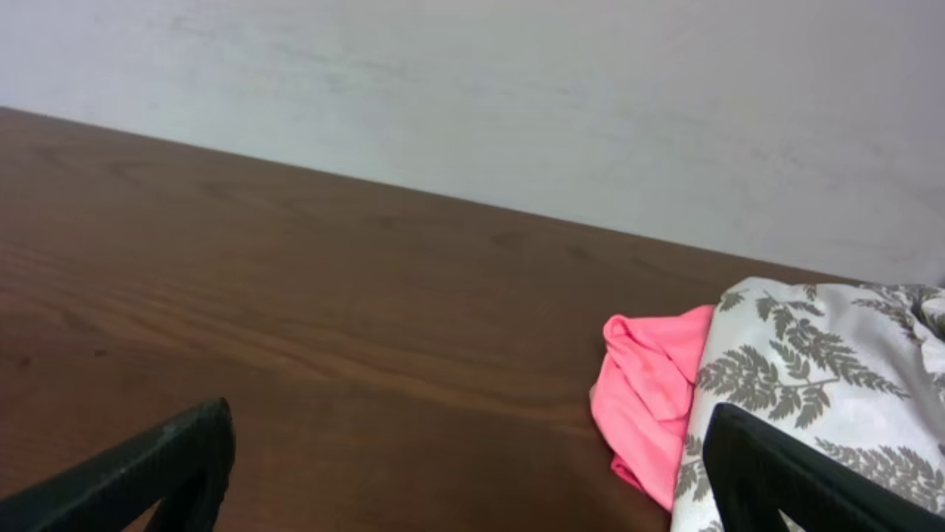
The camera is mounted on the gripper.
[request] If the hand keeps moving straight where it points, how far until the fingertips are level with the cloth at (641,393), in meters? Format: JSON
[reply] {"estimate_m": 0.183}
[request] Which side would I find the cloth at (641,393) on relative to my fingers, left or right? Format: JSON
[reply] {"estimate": "right"}
